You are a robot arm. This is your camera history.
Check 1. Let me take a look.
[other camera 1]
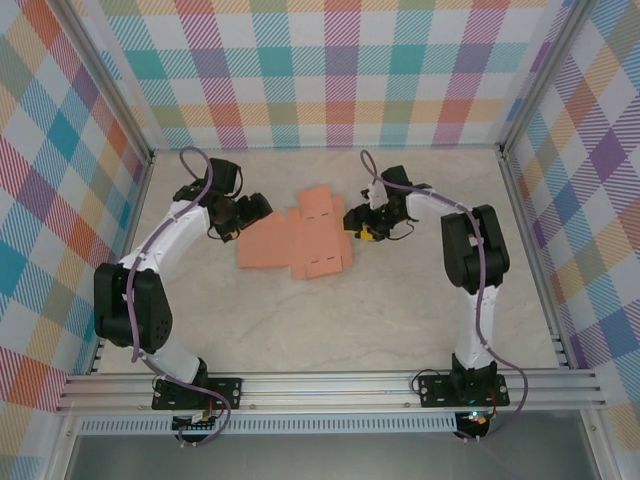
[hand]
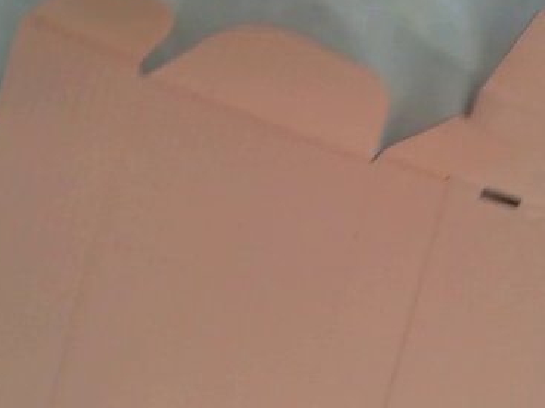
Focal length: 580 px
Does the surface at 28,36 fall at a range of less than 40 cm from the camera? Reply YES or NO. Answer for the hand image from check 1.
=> YES.
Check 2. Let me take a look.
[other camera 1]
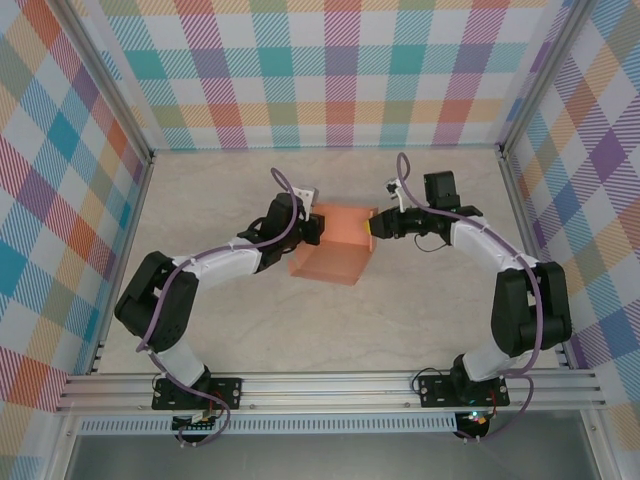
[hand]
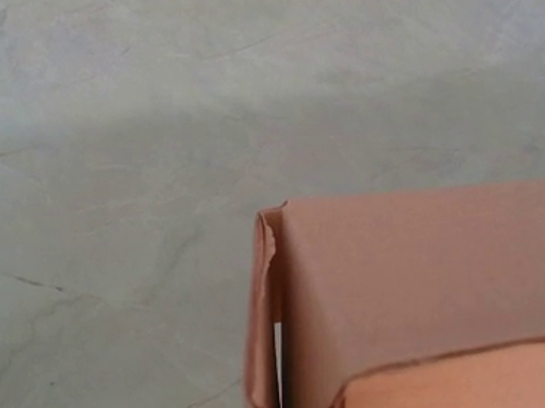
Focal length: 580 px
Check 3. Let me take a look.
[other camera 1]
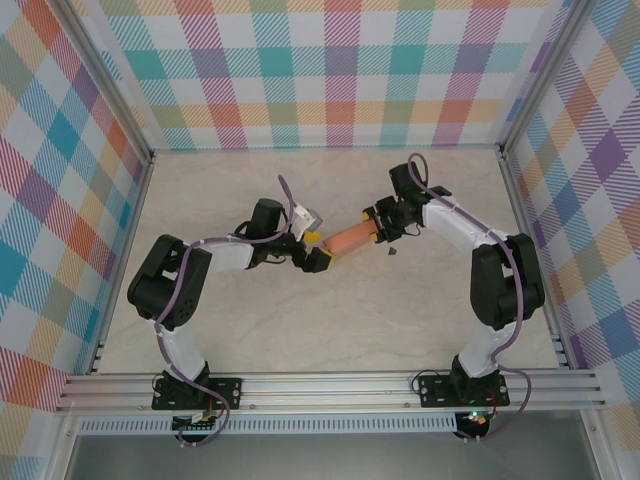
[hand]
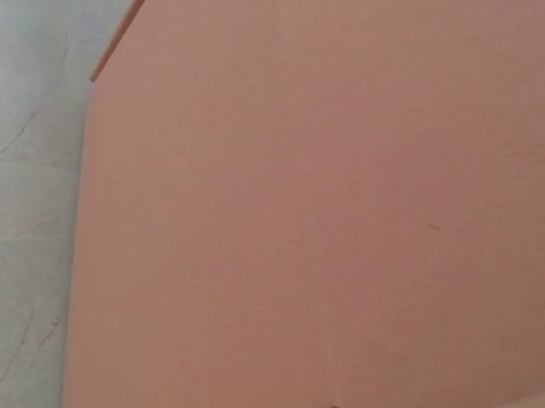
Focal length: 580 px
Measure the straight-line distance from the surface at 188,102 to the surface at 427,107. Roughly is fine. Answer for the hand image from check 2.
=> Around 14 cm.
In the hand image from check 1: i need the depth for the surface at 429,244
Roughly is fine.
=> Around 26 cm.
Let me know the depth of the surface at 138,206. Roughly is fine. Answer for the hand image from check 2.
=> Around 25 cm.
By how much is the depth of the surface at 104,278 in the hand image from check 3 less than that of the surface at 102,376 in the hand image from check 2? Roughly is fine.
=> 6 cm.
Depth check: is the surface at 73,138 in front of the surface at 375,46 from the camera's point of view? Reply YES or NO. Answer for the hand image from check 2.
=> YES.
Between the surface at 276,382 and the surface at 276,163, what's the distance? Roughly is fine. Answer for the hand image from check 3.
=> Around 3 cm.
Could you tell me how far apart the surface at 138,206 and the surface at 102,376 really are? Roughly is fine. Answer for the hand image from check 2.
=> Around 7 cm.
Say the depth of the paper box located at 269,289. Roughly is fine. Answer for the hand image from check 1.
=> Around 23 cm.
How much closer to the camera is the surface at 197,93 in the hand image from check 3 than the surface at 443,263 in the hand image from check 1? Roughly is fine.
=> 14 cm.
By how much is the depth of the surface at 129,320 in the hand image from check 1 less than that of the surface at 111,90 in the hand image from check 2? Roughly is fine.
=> 6 cm.
